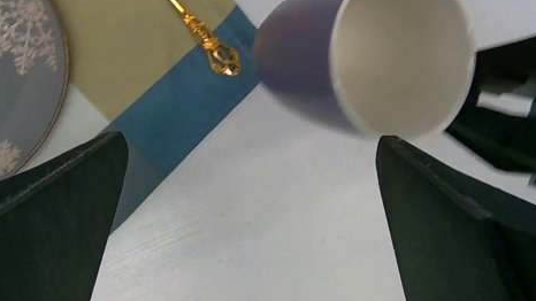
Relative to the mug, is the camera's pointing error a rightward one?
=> no
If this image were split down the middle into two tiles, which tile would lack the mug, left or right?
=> left
